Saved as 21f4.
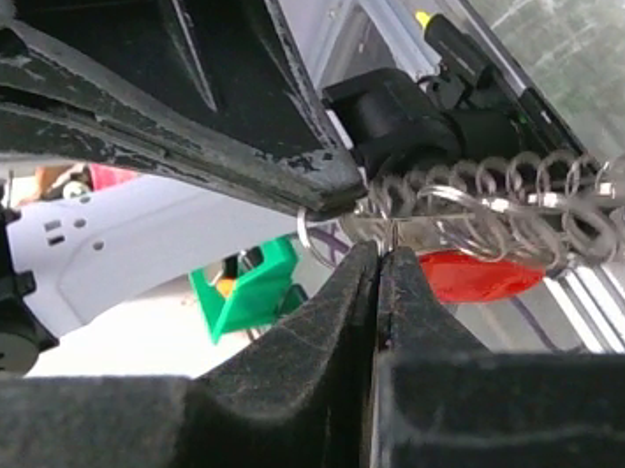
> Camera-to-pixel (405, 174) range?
About 41.4 cm.
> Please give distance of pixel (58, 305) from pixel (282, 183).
About 27.4 cm.
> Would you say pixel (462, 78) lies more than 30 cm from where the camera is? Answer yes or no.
Yes.
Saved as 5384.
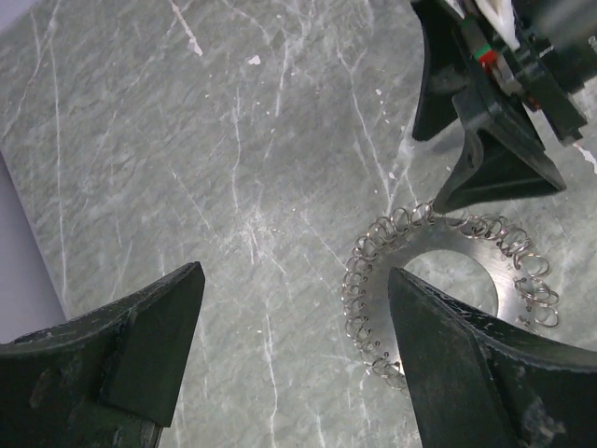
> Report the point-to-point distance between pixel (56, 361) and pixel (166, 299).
About 4.8 cm.
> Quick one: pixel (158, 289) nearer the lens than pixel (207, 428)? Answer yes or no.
Yes.
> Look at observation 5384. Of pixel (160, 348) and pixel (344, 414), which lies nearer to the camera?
Pixel (160, 348).
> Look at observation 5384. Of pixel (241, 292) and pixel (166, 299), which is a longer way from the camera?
Pixel (241, 292).
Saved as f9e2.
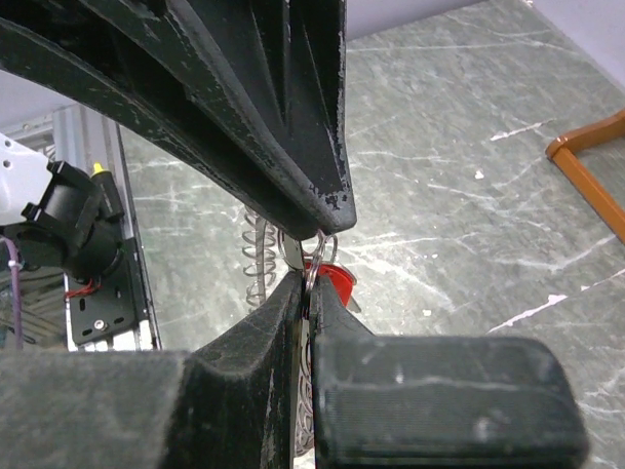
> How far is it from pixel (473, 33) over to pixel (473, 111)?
About 17.8 cm.
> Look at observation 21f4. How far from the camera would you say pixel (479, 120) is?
About 47.1 cm.
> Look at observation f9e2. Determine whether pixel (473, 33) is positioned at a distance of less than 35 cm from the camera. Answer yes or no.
No.
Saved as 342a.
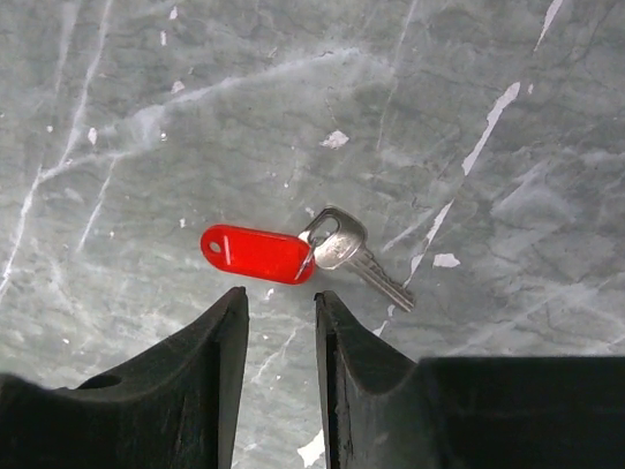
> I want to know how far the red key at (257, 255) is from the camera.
About 18.4 cm.
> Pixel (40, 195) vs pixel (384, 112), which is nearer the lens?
Pixel (384, 112).
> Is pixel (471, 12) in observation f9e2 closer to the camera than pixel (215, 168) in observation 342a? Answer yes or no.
No.
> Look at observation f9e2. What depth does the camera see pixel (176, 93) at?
About 10.6 cm.
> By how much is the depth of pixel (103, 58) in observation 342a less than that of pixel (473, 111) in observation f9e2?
41.1 cm.
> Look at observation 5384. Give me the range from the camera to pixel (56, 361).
About 6.0 cm.
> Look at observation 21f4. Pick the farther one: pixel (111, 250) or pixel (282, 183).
Pixel (111, 250).
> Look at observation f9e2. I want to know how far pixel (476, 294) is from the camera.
About 44.2 cm.
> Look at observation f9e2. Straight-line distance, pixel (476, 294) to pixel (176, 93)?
About 41.4 cm.
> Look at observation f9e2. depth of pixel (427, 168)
About 53.1 cm.
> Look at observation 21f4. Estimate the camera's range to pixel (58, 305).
About 39.5 cm.
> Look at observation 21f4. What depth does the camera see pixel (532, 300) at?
About 51.9 cm.
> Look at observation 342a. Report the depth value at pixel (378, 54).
About 13.9 cm.
